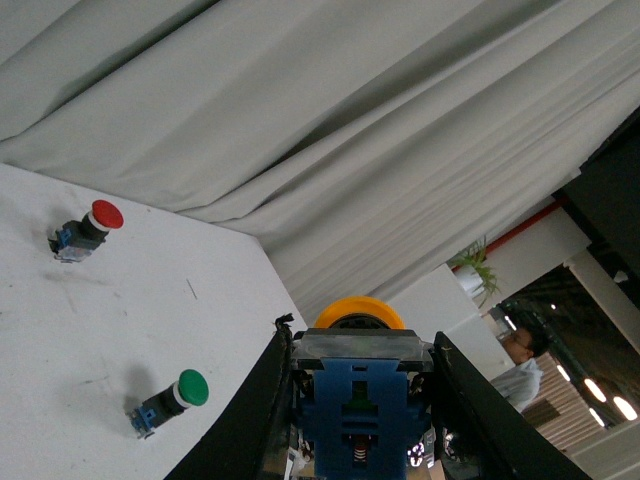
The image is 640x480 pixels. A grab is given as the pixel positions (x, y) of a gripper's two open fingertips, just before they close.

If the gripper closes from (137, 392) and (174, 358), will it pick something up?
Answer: No

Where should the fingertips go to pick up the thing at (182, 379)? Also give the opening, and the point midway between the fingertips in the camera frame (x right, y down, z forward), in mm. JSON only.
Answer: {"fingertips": [[159, 373], [188, 426]], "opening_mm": 61, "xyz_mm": [-149, 157, 405]}

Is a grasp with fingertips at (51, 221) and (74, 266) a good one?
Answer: No

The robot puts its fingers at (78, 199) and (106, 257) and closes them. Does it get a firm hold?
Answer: Yes

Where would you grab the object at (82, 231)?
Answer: [[83, 208], [100, 248]]

